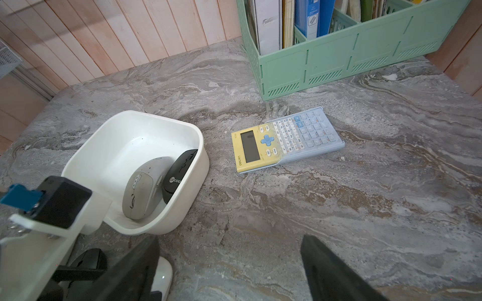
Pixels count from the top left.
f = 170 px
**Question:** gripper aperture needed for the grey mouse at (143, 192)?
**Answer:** The width across the grey mouse at (143, 192) works out to 5.9 cm.

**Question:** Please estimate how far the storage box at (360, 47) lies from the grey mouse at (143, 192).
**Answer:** Measured point to point, the storage box at (360, 47) and the grey mouse at (143, 192) are 43.4 cm apart.

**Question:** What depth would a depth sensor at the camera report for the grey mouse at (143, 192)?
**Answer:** In this image, the depth of the grey mouse at (143, 192) is roughly 26.6 cm.

